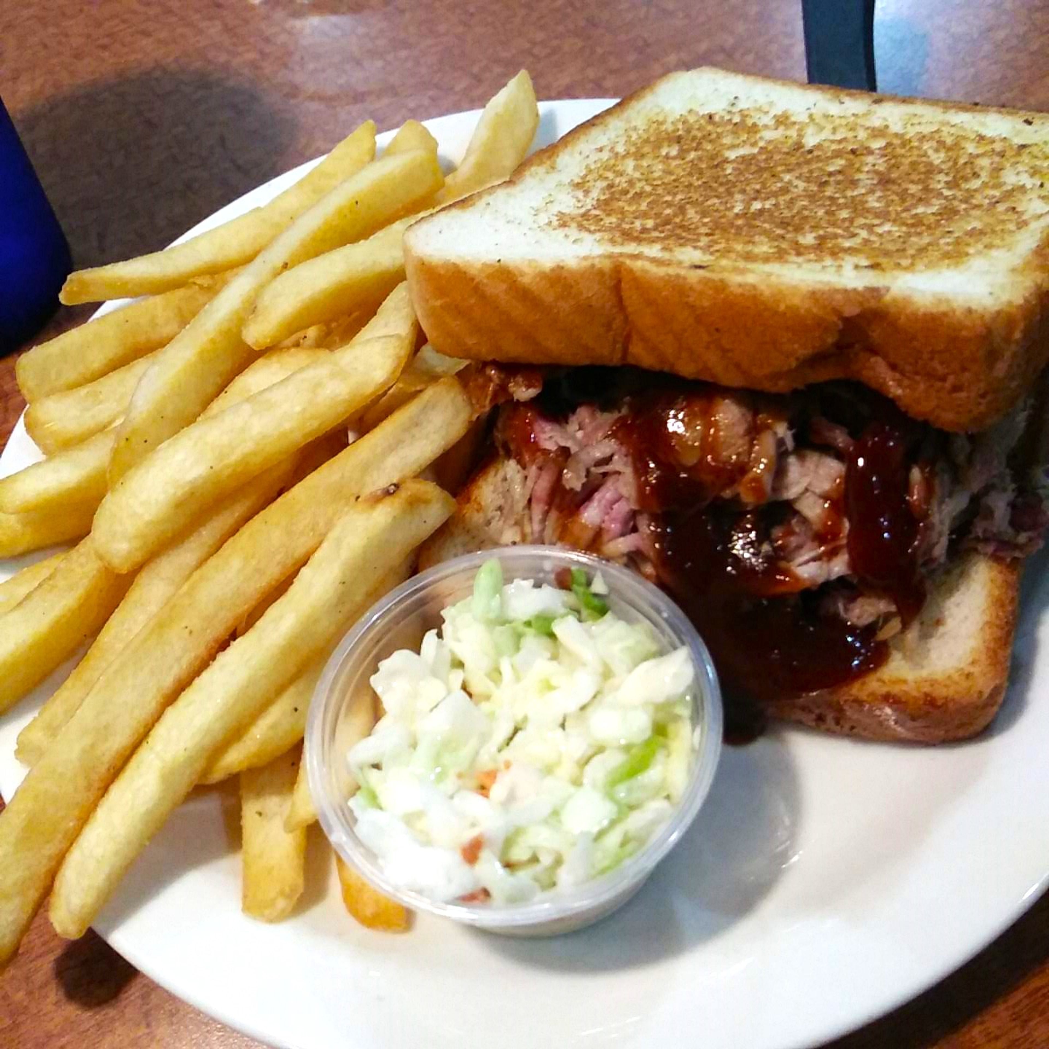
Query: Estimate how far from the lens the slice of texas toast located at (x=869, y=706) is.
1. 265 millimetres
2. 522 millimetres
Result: 1
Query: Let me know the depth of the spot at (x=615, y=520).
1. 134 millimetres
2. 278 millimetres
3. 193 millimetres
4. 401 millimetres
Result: 2
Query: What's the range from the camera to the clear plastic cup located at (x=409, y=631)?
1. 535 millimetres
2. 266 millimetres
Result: 2
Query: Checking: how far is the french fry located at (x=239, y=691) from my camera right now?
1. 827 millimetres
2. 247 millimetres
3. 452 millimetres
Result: 2
